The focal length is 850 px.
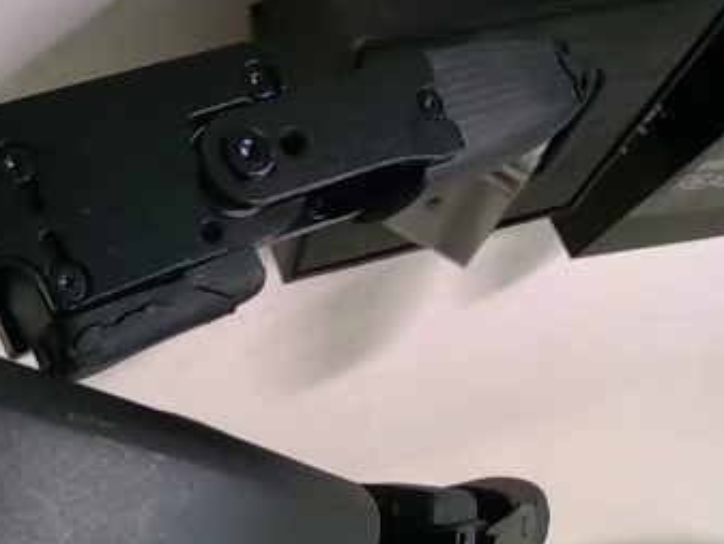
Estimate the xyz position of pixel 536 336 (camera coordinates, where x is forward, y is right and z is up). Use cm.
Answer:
(56.6, 11.4, -4.3)

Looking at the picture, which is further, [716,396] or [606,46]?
[716,396]

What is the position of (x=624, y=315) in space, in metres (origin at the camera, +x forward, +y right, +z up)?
(0.601, 0.183, -0.030)

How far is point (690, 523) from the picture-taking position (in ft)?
3.31

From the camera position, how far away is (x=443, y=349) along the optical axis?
1.664 ft

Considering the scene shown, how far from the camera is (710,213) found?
298 mm

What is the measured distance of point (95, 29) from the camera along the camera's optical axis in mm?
168

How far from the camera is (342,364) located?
0.46 m

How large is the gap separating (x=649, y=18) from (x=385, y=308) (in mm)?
244

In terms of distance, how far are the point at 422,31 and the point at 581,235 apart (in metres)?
0.15

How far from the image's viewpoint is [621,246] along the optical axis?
29.7 centimetres

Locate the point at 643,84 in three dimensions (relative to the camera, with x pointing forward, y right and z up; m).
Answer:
(0.194, 0.063, 0.042)

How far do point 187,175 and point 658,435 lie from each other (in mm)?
1021

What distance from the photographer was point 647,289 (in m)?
0.56

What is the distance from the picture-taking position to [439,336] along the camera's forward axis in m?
0.48

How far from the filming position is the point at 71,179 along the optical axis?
0.08 meters

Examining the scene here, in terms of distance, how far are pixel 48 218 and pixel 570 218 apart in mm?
228

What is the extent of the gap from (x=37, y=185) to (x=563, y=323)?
1.672ft

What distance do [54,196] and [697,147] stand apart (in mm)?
209
